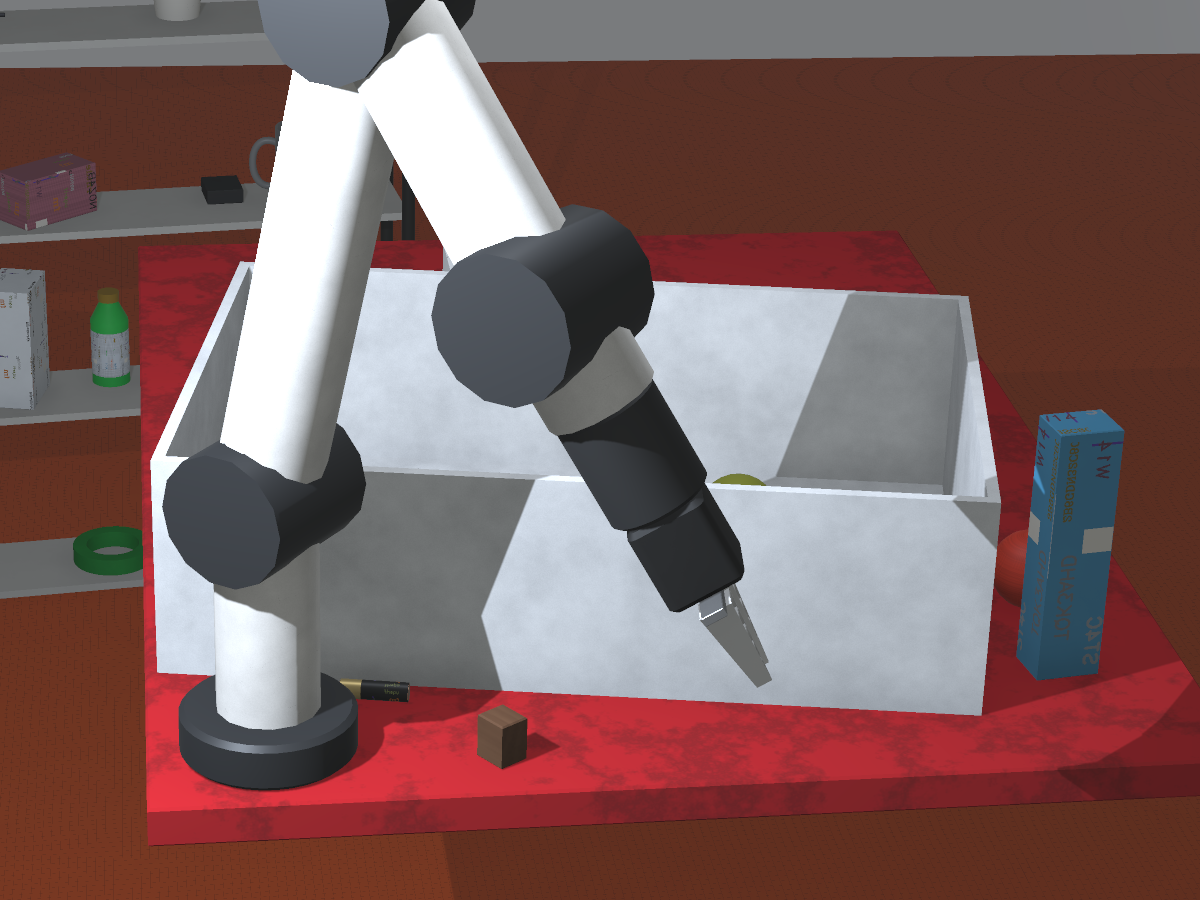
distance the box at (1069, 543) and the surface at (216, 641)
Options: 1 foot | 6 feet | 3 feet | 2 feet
2 feet
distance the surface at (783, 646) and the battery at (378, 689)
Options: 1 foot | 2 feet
1 foot
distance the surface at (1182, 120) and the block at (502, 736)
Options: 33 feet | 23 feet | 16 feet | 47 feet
16 feet
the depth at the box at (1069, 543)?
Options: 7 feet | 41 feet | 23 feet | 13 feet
7 feet
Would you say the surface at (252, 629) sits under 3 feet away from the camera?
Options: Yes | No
No
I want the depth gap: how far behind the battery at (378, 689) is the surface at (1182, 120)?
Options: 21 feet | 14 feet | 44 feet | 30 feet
14 feet
